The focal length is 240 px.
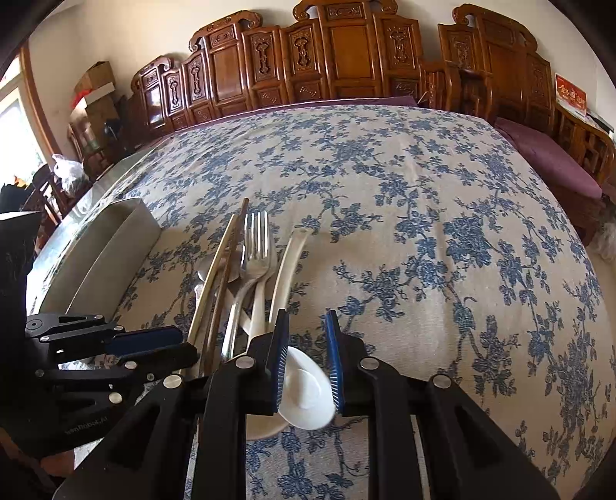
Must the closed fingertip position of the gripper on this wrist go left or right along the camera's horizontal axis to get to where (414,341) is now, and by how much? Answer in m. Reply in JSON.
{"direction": "right", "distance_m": 0.068}

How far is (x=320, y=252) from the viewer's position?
199 millimetres

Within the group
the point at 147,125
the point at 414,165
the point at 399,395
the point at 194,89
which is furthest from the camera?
the point at 147,125

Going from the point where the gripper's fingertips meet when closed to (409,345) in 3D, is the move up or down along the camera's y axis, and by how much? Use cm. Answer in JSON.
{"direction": "down", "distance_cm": 1.8}

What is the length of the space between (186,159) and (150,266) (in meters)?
0.322

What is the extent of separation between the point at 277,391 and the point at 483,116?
808mm

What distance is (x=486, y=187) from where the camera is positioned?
8.65 inches

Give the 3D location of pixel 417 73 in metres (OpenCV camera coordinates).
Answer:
(0.523, -0.885, 0.771)

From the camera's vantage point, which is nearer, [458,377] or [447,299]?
[458,377]

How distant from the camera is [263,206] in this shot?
0.842 ft

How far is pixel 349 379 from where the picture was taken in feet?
0.240

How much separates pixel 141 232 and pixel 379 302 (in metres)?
0.264

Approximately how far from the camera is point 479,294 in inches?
5.69

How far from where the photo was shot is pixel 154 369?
0.106m

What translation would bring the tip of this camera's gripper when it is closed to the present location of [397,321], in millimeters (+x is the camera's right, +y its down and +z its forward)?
(60, 5, 18)

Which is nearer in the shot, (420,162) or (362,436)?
(362,436)

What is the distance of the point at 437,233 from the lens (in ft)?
0.620

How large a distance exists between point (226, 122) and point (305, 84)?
2.187ft

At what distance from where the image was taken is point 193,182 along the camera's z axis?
0.339 meters

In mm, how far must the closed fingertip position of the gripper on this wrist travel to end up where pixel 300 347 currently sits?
29

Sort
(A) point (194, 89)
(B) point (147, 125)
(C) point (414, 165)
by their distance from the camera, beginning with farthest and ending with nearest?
(B) point (147, 125)
(A) point (194, 89)
(C) point (414, 165)

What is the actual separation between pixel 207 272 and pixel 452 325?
0.188 meters

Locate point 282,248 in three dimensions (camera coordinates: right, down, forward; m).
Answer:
(-0.022, -0.010, 0.210)

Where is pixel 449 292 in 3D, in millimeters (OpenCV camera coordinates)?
(105, 24, 152)

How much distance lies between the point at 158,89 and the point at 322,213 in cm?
186.2

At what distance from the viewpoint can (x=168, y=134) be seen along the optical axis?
1352mm

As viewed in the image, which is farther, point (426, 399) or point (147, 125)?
point (147, 125)
